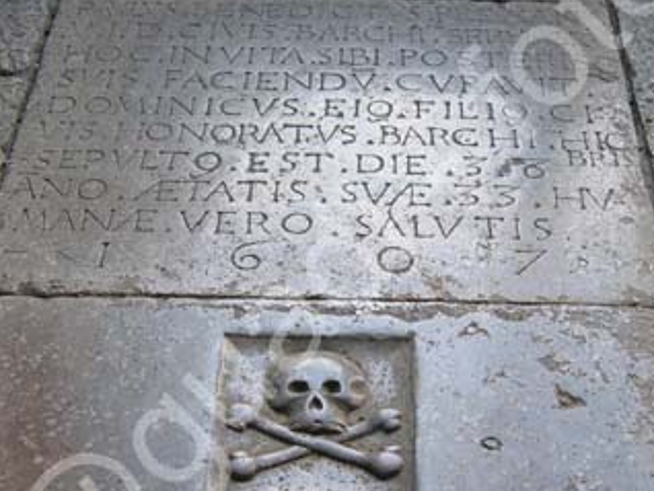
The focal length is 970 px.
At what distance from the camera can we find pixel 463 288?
1.97 meters

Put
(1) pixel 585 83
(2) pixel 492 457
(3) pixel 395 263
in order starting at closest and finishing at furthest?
(2) pixel 492 457 → (3) pixel 395 263 → (1) pixel 585 83

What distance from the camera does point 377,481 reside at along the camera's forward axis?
5.53 ft

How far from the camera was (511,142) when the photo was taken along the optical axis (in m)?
2.26

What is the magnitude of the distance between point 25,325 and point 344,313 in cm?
63

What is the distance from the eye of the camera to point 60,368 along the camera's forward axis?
1841 millimetres

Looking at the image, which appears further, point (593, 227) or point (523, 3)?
point (523, 3)

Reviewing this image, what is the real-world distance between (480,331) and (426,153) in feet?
1.71

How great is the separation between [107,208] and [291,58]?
2.19 feet

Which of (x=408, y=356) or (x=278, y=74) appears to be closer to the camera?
(x=408, y=356)

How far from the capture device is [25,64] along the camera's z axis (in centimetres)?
249

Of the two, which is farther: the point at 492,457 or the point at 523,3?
the point at 523,3

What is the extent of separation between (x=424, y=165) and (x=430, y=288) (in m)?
0.36

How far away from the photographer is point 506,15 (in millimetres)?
2633

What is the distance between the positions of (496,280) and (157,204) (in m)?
0.75

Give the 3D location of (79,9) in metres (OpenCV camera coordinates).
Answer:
(-0.67, -0.63, 2.66)

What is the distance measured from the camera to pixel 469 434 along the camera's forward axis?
1736 millimetres

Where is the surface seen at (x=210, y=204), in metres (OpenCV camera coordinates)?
(-0.25, -0.09, 2.13)

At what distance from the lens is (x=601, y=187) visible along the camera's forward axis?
2176 mm

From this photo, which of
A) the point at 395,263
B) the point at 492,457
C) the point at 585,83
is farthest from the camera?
the point at 585,83

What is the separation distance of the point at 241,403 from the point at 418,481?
360 mm

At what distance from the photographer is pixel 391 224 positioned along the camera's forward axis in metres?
2.09

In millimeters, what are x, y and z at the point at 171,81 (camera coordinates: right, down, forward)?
(-384, -404, 2433)
